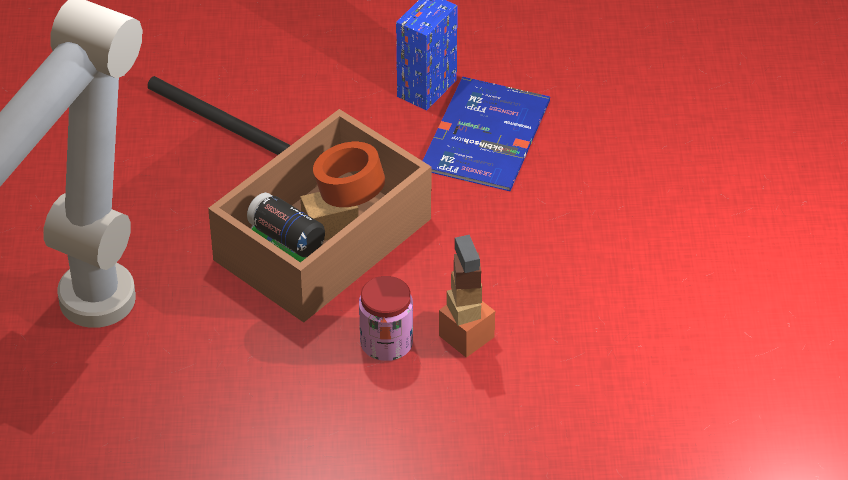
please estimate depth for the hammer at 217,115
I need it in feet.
13.1
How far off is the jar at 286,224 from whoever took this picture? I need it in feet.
12.1
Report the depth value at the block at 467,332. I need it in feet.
11.9
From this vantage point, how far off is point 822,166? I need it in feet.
13.0
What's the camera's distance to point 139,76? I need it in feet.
13.5
